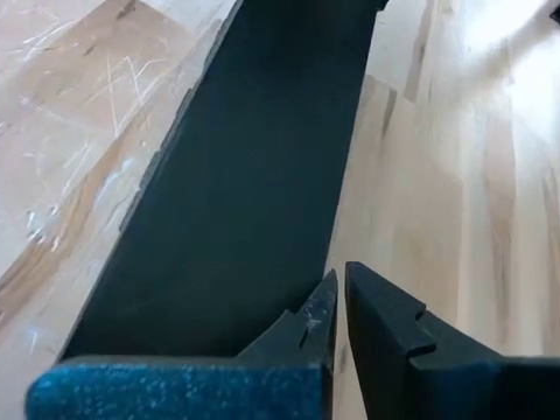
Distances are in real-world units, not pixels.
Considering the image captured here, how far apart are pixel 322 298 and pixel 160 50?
0.15 m

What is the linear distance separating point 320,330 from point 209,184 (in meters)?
0.06

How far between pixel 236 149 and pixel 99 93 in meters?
0.08

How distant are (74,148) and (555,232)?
289 millimetres

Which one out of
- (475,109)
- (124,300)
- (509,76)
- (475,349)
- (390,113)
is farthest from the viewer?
(509,76)

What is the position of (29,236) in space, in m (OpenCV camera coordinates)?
(-0.081, 0.009, 0.128)

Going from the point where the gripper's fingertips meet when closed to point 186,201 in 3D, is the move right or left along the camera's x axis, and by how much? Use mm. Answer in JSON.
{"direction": "left", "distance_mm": 44}

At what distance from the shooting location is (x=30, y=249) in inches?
4.99

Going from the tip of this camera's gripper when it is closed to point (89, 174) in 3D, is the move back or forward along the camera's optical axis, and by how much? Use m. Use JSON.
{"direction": "forward", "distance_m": 0.036}

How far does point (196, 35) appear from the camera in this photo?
196mm

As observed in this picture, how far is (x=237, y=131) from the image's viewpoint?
4.80 inches

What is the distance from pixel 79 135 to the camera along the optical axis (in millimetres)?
150

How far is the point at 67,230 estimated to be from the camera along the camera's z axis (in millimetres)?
133

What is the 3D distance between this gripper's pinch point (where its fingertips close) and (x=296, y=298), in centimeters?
1.4

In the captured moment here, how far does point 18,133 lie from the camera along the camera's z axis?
14.2 centimetres

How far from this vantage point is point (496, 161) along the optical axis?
256 millimetres

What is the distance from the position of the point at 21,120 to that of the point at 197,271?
96 mm

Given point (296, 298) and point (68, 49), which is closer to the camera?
point (296, 298)

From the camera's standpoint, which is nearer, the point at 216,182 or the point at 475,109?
the point at 216,182

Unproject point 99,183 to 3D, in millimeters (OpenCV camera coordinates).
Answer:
(-66, -10, 144)

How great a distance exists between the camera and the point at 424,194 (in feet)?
0.70

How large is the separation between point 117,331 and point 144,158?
0.08 meters

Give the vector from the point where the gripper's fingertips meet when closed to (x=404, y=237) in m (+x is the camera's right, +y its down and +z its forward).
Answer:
(0.047, -0.006, 0.083)

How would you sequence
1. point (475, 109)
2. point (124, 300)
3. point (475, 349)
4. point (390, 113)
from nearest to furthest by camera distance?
point (475, 349) → point (124, 300) → point (390, 113) → point (475, 109)

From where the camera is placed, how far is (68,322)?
12.1 centimetres

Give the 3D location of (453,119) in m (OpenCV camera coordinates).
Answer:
(0.122, -0.064, 0.258)

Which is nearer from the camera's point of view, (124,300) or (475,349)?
(475,349)
